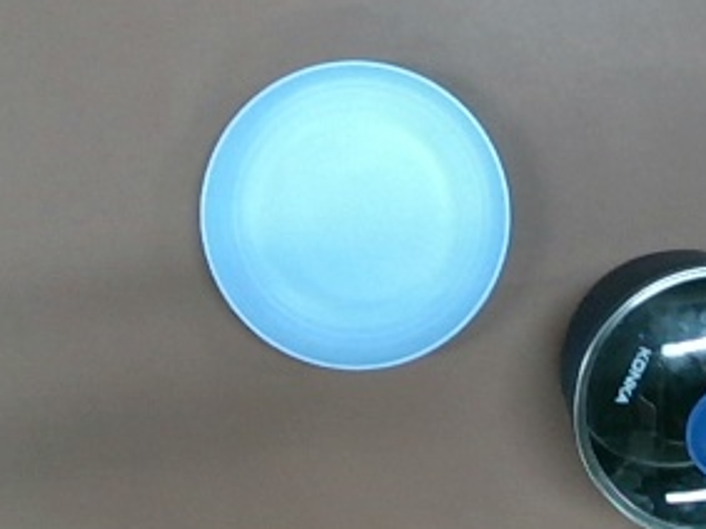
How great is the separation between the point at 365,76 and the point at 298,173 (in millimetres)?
78

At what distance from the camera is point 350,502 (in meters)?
0.67

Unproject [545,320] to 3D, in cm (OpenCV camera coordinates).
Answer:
(13.0, 3.8, 64.9)

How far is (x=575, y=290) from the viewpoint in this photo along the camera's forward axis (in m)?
0.65

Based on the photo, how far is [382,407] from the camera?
66.2 centimetres

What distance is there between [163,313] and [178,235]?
0.05 meters

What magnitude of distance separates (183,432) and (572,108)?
1.119ft

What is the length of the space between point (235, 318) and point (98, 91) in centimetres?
17.5

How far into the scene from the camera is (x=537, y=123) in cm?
62.8

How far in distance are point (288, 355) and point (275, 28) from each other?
8.56 inches

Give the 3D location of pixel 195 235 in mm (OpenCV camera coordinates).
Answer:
(-104, -19, 653)

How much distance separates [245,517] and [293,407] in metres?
0.08

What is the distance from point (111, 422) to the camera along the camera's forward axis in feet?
2.20

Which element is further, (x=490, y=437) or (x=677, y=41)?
(x=490, y=437)

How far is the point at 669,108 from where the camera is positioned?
2.034ft

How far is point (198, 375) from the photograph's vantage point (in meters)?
0.66

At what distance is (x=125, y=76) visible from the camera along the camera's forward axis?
641 millimetres

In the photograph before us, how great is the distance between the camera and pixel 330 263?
645mm

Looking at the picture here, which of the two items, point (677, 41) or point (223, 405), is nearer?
point (677, 41)

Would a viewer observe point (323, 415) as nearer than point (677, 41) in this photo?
No

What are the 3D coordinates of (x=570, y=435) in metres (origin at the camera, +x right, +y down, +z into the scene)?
(0.149, 0.117, 0.658)
